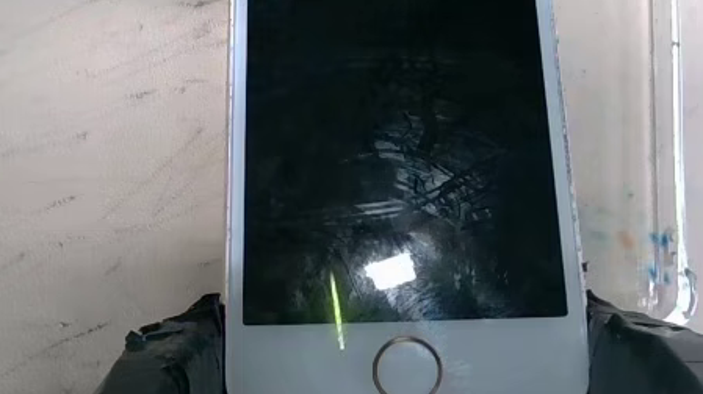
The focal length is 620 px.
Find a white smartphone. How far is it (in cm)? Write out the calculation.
Pixel: (404, 288)
Endpoints: (229, 168), (569, 168)
Size in pixels = 569 - 229 = 340 px
Real size ≈ 5.3 cm
Distance = focal length · real size / size in pixels = 620 · 5.3 / 340 = 9.7 cm
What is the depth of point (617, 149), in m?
0.122
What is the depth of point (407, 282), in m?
0.092
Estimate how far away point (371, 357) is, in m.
0.090
